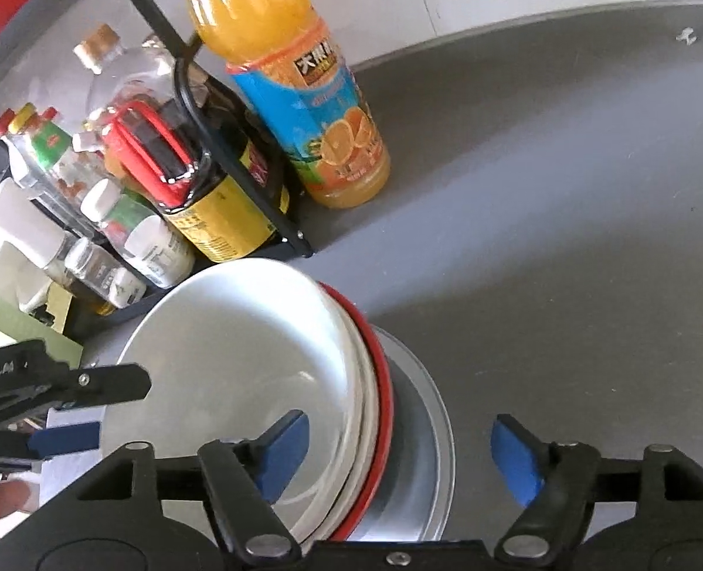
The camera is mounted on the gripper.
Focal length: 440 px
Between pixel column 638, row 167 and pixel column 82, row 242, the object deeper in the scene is pixel column 82, row 242.
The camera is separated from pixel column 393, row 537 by 196 mm.
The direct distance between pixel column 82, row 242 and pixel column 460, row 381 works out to 399 mm.
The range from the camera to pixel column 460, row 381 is 278 mm.
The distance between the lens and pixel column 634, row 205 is 285 mm.
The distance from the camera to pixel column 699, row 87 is 312 mm.
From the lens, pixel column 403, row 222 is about 368 mm away.
